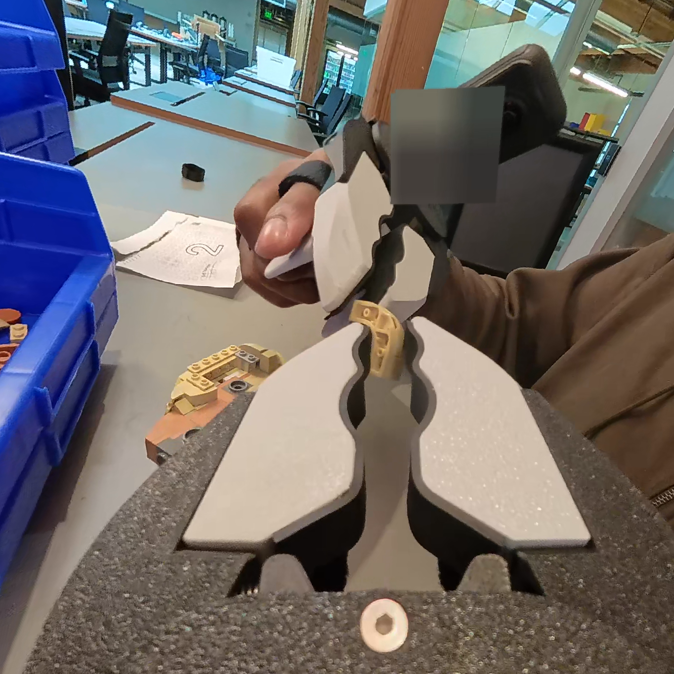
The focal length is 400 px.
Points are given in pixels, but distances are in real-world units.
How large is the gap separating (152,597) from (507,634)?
0.05 metres

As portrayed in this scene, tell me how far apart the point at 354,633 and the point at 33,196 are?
315 millimetres

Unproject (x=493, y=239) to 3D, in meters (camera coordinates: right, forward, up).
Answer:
(0.359, 0.860, 0.215)

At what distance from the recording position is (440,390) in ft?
0.30

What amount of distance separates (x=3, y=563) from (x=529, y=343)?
1.379 ft

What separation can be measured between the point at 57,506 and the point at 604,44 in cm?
636.9

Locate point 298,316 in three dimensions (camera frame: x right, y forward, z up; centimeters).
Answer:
(-3.6, 44.2, 2.1)

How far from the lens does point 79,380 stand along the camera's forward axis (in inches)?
9.64

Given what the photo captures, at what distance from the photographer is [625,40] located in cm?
425.6

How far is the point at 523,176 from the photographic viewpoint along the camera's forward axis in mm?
788

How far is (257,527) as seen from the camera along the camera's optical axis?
0.218ft

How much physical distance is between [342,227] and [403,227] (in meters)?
0.06

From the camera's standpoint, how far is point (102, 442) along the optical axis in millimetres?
262

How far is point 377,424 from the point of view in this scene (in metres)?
0.32

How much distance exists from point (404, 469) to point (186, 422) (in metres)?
0.15

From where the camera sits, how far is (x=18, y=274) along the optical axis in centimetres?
29.2

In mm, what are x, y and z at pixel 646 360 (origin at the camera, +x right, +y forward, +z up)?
(256, 294, -20)

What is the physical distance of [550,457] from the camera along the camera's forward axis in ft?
0.23
